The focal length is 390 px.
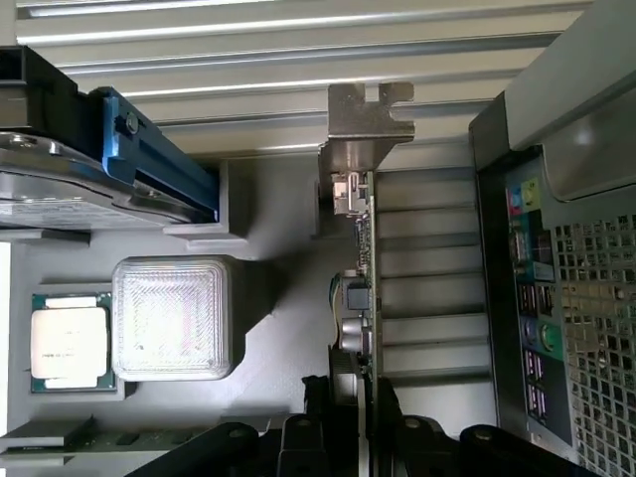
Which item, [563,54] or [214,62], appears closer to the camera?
[563,54]

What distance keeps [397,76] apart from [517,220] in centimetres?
11.1

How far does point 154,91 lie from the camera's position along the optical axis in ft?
0.794

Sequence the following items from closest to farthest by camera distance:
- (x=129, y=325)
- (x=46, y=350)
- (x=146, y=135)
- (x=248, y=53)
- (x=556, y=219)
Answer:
(x=129, y=325), (x=146, y=135), (x=556, y=219), (x=46, y=350), (x=248, y=53)

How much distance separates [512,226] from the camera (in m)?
0.210

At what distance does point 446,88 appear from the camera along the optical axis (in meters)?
0.236

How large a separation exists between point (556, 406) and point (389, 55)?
8.34 inches

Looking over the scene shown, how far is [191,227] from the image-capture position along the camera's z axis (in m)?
0.192

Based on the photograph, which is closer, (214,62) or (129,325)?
(129,325)

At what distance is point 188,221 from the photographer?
0.187 m

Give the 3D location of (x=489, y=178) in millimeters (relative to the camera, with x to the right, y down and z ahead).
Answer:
(96, -36, 216)

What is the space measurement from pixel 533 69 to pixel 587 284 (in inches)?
3.51

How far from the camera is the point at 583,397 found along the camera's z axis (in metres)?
0.160

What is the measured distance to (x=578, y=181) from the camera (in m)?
0.156

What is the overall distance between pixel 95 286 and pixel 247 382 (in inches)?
4.01

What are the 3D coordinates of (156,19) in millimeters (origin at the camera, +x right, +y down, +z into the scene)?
(-101, -141, 244)

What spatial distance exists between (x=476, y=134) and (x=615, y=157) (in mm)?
86

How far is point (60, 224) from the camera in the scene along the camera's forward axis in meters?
0.189

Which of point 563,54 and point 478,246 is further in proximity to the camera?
point 478,246

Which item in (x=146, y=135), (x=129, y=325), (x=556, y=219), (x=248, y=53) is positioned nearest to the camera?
(x=129, y=325)

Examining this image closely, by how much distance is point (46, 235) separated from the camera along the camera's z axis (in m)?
0.196

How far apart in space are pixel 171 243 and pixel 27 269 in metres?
0.089

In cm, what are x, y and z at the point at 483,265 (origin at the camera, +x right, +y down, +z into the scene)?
(9.3, 1.3, 21.8)
